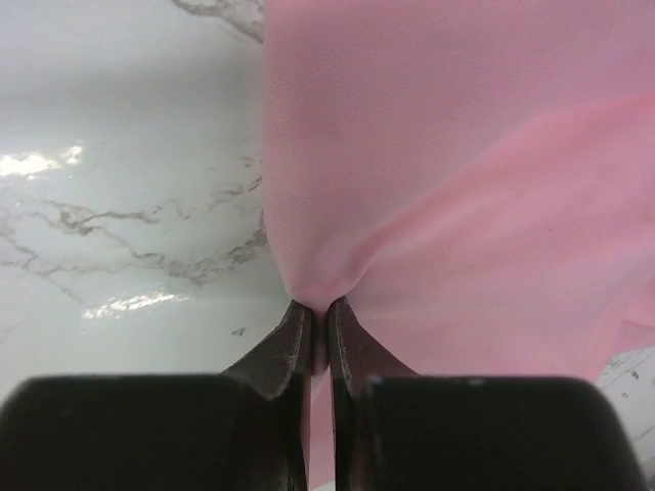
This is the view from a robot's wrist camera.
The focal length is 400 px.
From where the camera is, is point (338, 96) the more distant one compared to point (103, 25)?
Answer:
Yep.
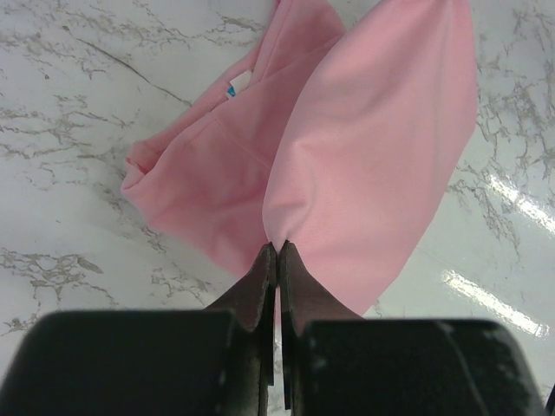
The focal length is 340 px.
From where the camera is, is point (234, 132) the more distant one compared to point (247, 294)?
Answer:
Yep.
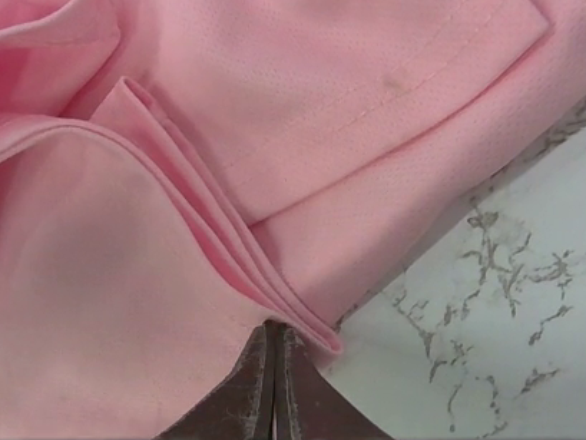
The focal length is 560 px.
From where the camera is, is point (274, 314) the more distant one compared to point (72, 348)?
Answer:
Nope.
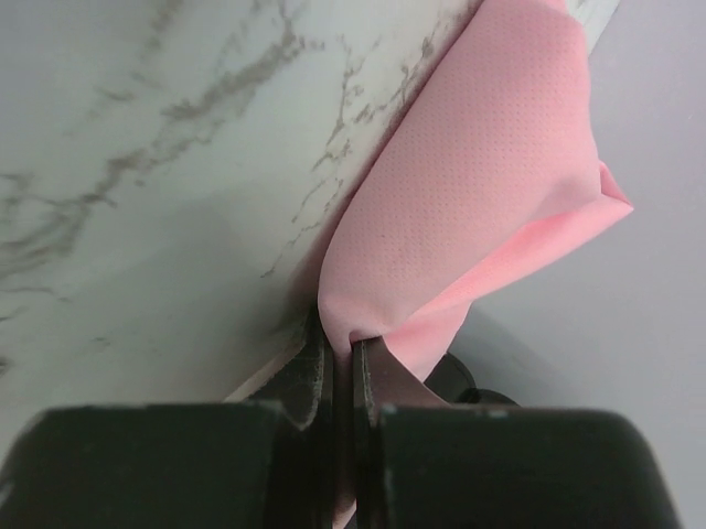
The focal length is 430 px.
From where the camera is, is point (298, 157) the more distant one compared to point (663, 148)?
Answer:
Nope.
